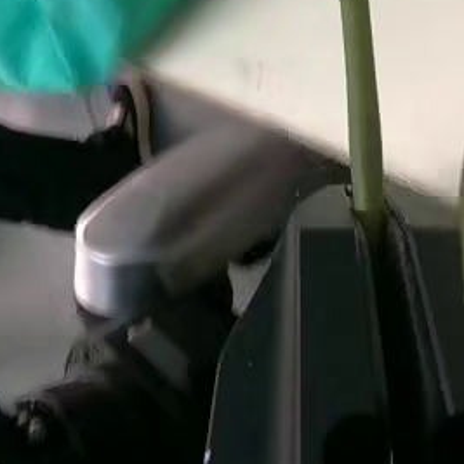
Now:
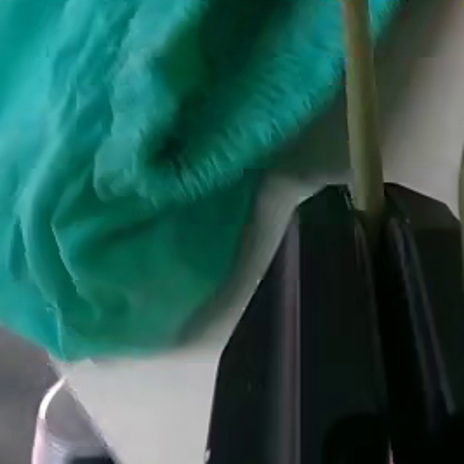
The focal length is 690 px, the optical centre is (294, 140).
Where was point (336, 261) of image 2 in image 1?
on the gripper
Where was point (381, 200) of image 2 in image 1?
on the gripper
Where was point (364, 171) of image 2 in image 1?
on the gripper
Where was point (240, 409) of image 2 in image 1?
on the gripper
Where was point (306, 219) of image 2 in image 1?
on the gripper
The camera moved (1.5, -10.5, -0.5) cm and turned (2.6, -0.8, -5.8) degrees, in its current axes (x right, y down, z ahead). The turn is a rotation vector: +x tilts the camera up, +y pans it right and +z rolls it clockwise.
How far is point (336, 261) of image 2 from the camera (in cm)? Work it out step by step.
Same point in image 1: it moves with the camera, so can't triangulate
Depth ≈ 7.0 cm
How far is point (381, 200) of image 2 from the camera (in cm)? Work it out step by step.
Same point in image 1: it moves with the camera, so can't triangulate
Depth ≈ 8.4 cm
